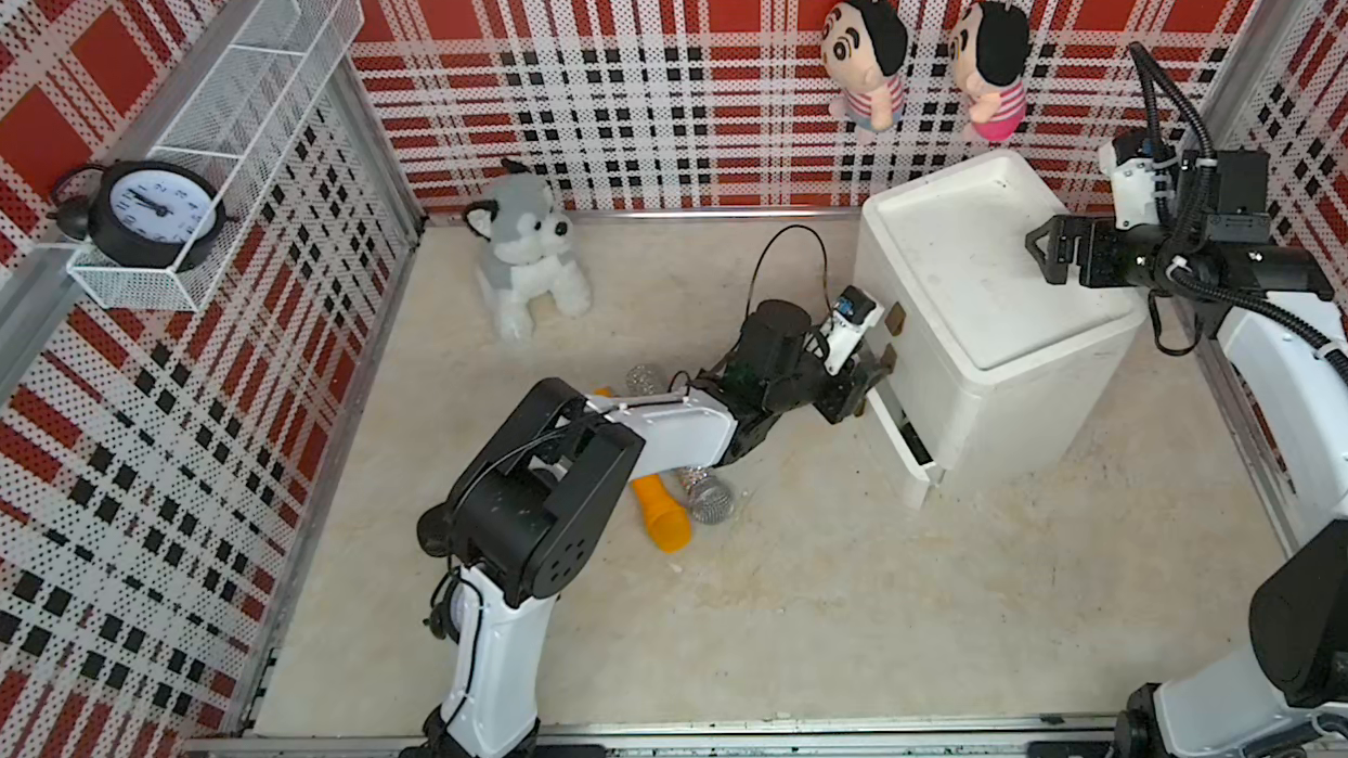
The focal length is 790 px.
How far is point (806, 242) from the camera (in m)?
0.812
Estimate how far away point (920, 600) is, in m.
0.870
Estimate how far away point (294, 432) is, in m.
0.974
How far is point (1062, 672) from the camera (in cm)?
82.7
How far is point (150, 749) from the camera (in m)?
0.736
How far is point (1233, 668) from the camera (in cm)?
56.0
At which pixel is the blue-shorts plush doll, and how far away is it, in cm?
(866, 41), 93.0 cm
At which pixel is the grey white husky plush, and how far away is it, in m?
(521, 268), 1.027 m
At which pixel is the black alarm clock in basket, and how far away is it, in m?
(153, 213), 0.649 m
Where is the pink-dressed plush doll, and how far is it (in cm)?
(988, 47), 93.7 cm
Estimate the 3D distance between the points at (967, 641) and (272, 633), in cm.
76.8
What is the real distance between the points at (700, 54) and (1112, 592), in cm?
82.4
